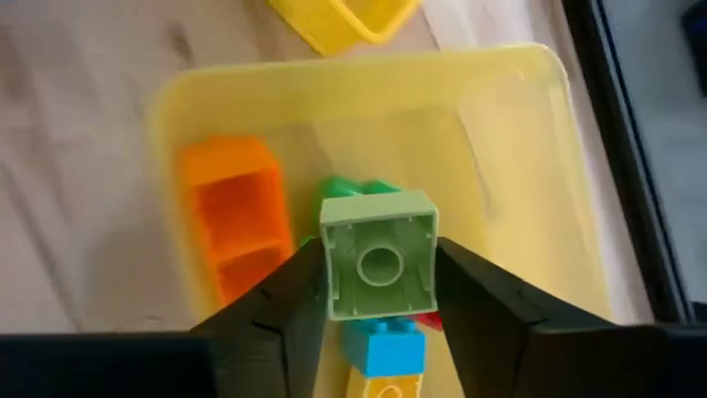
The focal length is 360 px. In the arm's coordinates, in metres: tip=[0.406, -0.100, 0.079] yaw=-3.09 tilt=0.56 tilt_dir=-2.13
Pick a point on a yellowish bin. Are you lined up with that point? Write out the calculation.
Yellowish bin: pixel (447, 123)
Going straight down, the gripper lands at: (387, 259)
Gap right in the image ≈ 0.085 m
Gap up in the image ≈ 0.077 m
Image right, in the arm's axes = (cos(yaw), sin(yaw)) = (cos(-3.09), sin(-3.09)) = (-0.999, -0.052)
Image up, in the arm's axes = (-sin(yaw), cos(yaw)) = (0.052, -0.999)
Move = gap right × image right + gap up × image up = 0.085 × (-0.999, -0.052) + 0.077 × (0.052, -0.999) = (-0.081, -0.081) m
Goal = tip + move = (0.406, -0.100) + (-0.081, -0.081) = (0.325, -0.181) m
Length of the move = √((-0.081)² + (-0.081)²) = 0.115 m
Lined up (within 0.02 m)? 0.115 ≥ 0.02, so no
